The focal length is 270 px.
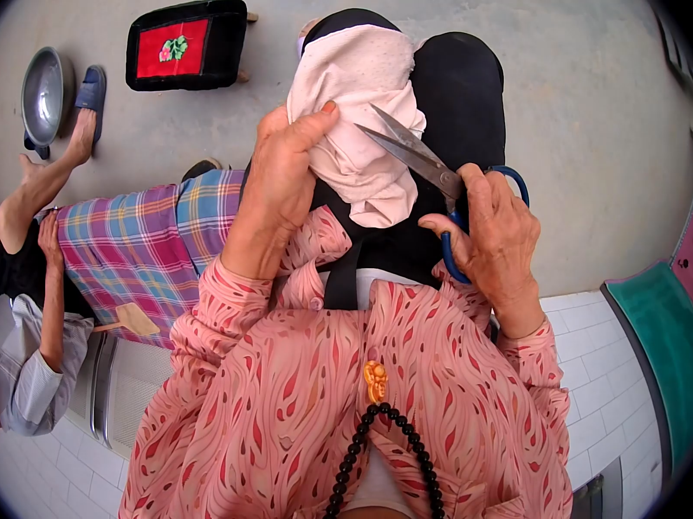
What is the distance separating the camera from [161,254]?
1.299 feet

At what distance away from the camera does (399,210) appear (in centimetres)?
23.4

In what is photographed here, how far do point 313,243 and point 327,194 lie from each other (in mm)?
52

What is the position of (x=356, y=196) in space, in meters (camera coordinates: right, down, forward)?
(0.009, -0.055, 0.227)

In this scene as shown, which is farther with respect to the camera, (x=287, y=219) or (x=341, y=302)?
(x=341, y=302)

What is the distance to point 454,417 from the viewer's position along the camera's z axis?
0.157 m

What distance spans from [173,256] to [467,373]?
480 millimetres

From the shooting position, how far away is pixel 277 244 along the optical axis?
21.1 cm

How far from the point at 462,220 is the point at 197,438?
0.271 meters

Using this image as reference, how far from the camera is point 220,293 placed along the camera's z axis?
210mm

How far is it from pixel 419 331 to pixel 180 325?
229 mm

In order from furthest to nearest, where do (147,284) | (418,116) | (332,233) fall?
(147,284) → (332,233) → (418,116)

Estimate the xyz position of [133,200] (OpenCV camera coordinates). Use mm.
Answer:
(-361, -100, 340)

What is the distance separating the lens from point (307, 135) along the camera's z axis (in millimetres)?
172

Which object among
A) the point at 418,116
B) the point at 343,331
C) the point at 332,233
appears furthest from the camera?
the point at 332,233

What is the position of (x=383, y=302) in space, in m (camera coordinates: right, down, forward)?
(0.028, 0.033, 0.199)

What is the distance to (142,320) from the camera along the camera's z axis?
55.0 centimetres

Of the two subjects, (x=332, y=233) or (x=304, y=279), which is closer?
(x=304, y=279)

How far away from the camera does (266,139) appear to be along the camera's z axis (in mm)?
169

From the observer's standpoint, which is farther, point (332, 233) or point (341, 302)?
point (332, 233)

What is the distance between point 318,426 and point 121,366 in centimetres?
93.5

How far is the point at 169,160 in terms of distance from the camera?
635 mm

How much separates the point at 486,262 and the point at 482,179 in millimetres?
71
